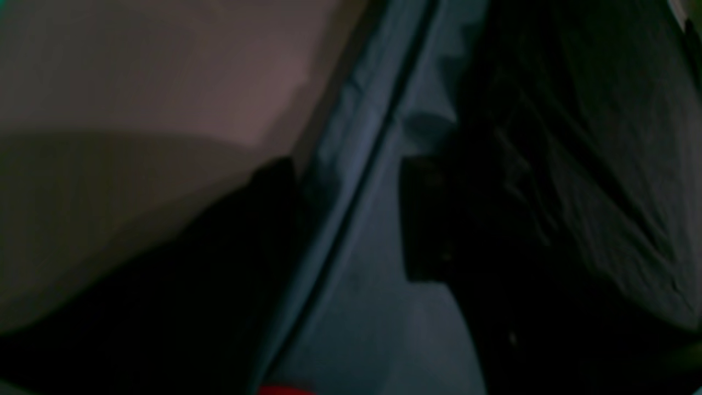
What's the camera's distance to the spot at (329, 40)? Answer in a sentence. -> In this image, the depth of the spot at (329, 40) is roughly 13.4 cm.
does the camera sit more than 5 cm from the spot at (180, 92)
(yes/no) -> Yes
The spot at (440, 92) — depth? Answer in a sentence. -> In this image, the depth of the spot at (440, 92) is roughly 15.3 cm.
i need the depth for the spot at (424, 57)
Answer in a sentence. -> The camera sees the spot at (424, 57) at a depth of 14.5 cm.
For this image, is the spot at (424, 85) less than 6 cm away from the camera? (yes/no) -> No
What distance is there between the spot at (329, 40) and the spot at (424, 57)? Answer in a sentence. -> The spot at (329, 40) and the spot at (424, 57) are 4.7 cm apart.
